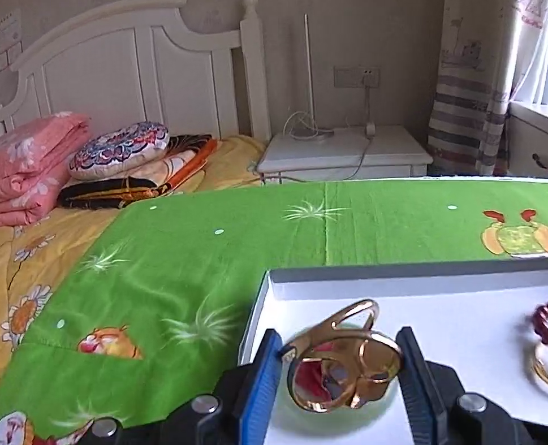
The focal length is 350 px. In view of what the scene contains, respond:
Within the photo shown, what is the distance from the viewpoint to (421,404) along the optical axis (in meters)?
0.07

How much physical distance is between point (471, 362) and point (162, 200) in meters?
0.46

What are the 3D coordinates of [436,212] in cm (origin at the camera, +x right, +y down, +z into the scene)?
(18.5, -1.3, 36.9)

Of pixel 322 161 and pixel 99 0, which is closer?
pixel 322 161

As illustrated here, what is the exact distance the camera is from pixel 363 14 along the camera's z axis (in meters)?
1.11

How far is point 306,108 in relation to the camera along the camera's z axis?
131.3 cm

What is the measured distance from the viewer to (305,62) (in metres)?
1.23

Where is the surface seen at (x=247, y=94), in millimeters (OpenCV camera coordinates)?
(-114, -496, 1293)

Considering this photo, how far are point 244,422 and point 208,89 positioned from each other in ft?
4.55

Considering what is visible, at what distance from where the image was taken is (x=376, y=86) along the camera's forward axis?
4.079 ft

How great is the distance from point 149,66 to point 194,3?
12.10 inches

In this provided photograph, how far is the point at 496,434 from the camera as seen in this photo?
0.05 m

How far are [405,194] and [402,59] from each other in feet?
3.32

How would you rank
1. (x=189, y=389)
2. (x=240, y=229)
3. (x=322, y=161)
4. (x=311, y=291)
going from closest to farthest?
(x=189, y=389)
(x=311, y=291)
(x=240, y=229)
(x=322, y=161)

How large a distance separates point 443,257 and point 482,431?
0.27 metres

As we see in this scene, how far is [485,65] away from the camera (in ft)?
2.68

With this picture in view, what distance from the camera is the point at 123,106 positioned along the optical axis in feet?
4.48

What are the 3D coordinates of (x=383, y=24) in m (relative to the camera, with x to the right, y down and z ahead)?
(0.374, -0.758, 1.120)

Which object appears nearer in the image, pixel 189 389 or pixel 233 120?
pixel 189 389

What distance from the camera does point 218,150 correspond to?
1.24 meters

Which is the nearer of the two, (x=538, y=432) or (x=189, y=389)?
(x=538, y=432)

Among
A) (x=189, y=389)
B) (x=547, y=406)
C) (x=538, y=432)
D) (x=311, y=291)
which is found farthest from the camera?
(x=311, y=291)

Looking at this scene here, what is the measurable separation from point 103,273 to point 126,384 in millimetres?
168
